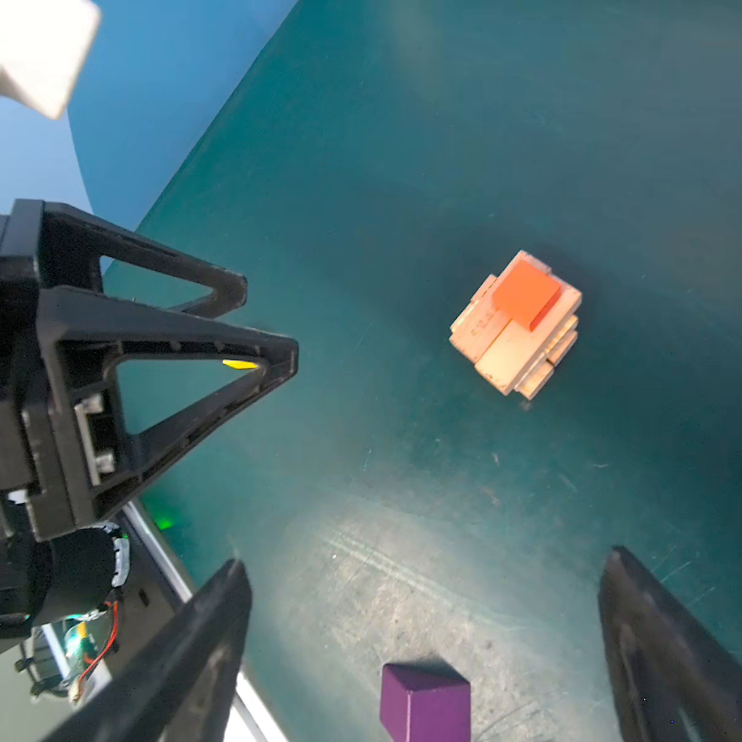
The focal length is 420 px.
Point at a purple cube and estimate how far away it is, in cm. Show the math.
Location: (423, 700)
Edge pixels: (380, 701), (470, 701)
Span in the image = 470 - 380 = 90 px
Physical span ~ 5.5 cm
Distance from the camera = focal length * physical span / span in the image = 420 * 5.5 / 90 = 25.7 cm
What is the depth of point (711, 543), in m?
0.233
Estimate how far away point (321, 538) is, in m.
0.313
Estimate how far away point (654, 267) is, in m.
0.289
